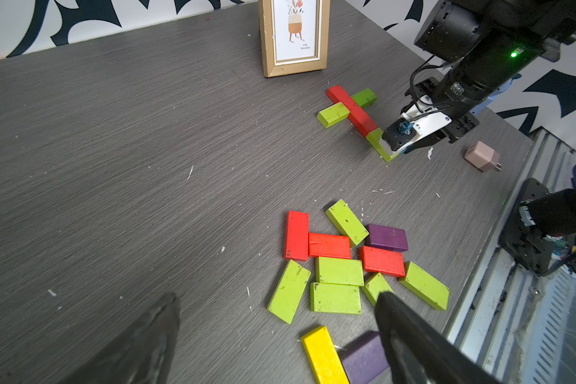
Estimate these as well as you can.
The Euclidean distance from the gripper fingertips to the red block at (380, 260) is 24 centimeters.
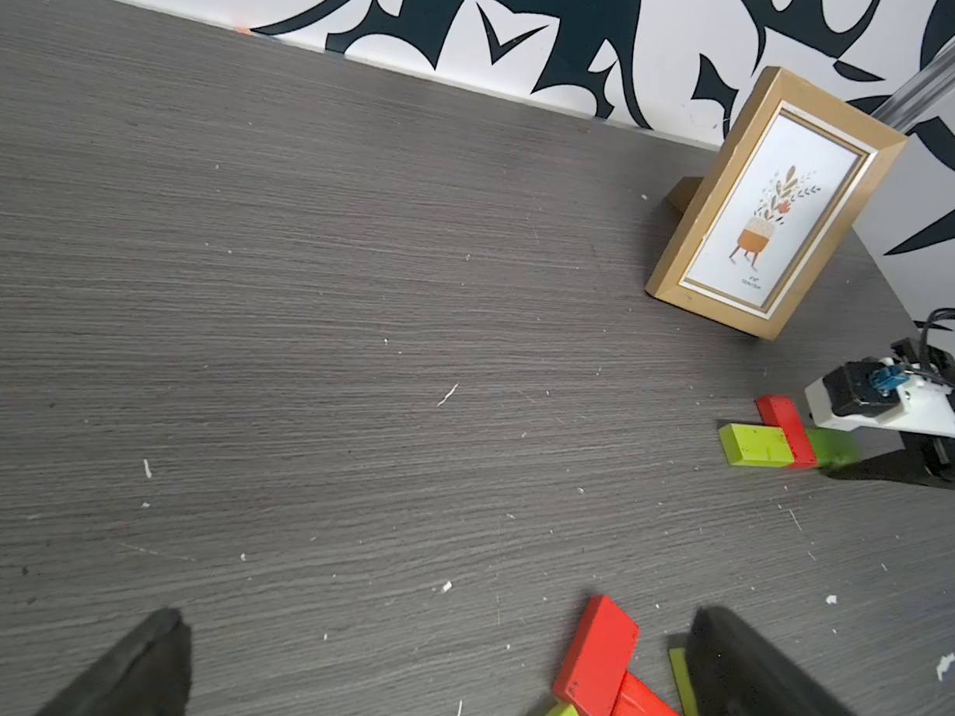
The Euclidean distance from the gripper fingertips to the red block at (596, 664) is 25 centimeters.
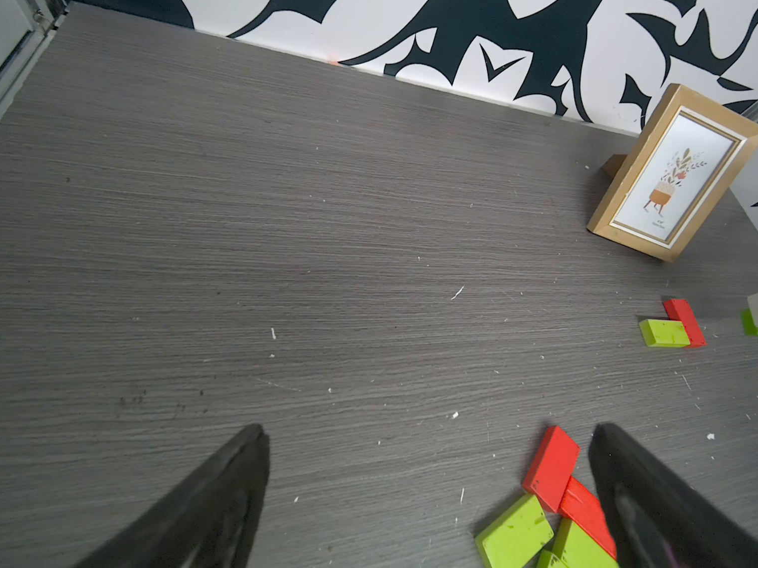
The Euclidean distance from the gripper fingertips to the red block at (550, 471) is 26 centimeters.
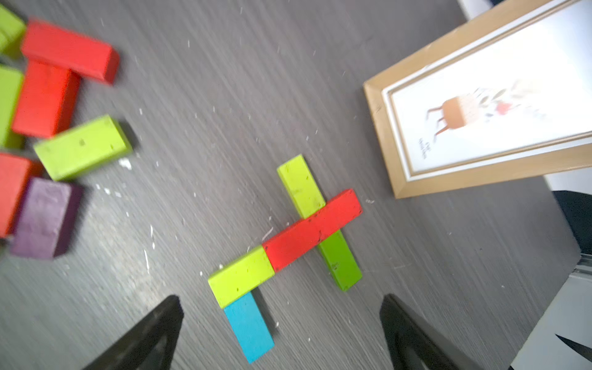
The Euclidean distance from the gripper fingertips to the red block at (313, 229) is 13 centimeters.
